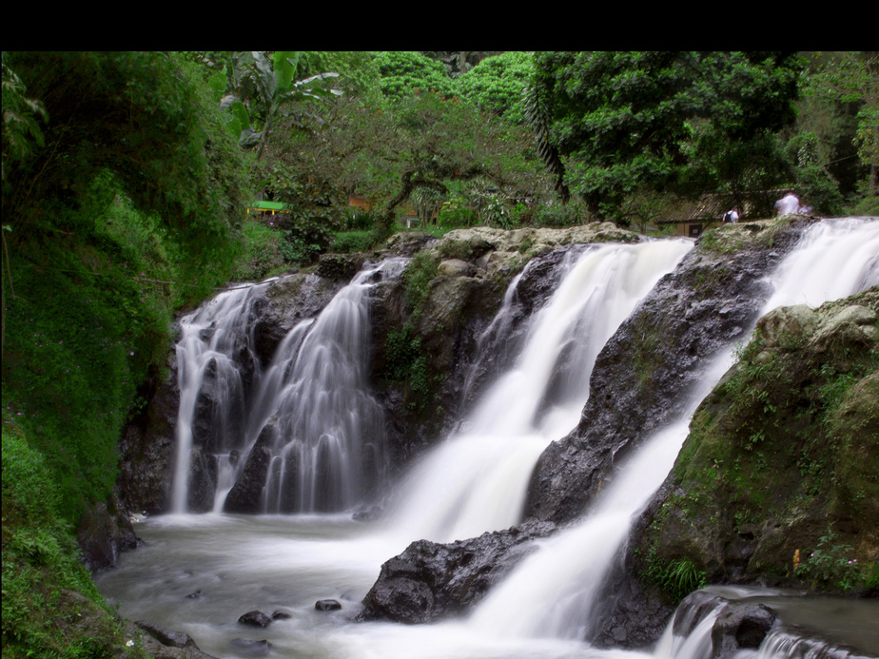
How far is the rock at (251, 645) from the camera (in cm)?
750.0
